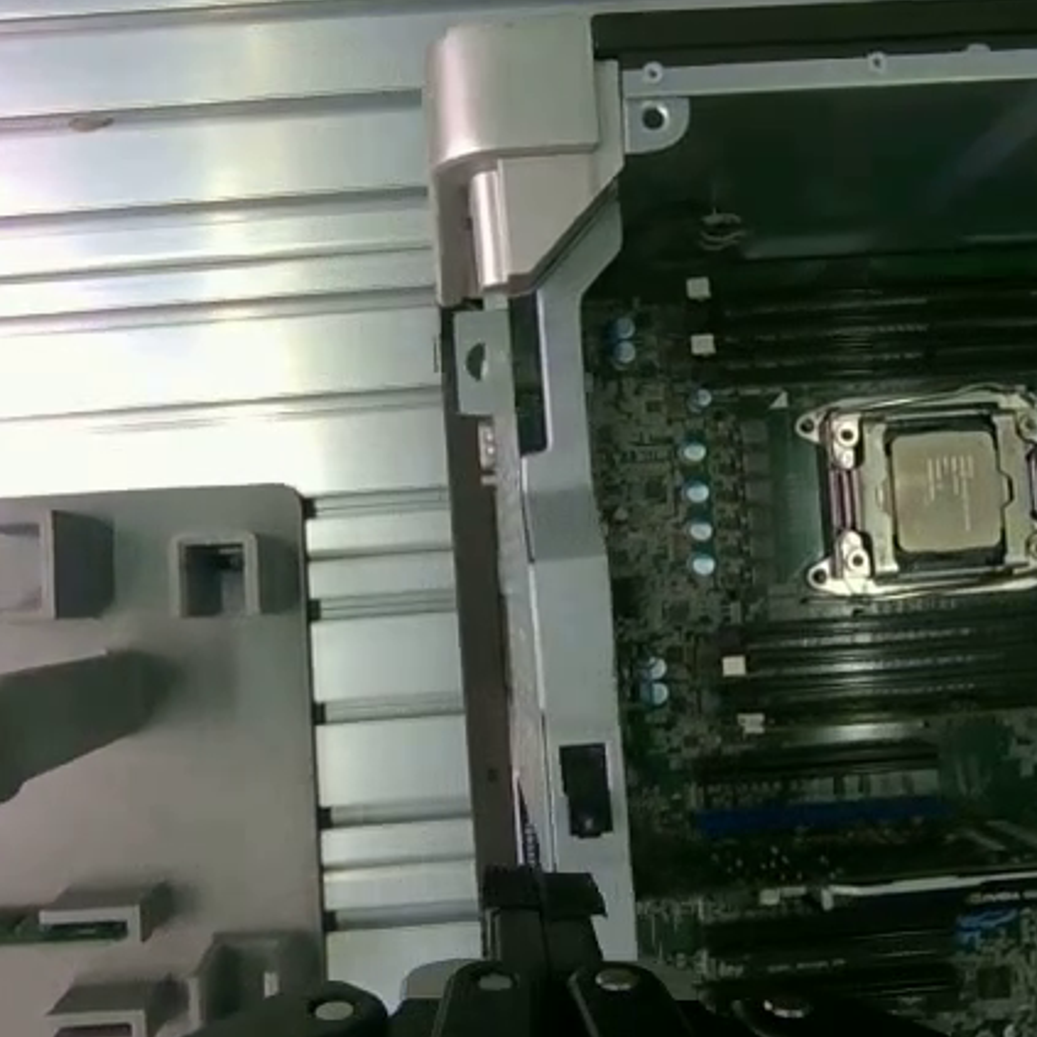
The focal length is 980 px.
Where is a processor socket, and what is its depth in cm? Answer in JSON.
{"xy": [935, 479], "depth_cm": 35.5}
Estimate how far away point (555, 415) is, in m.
0.224
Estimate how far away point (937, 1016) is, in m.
0.355
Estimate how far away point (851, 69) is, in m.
0.214
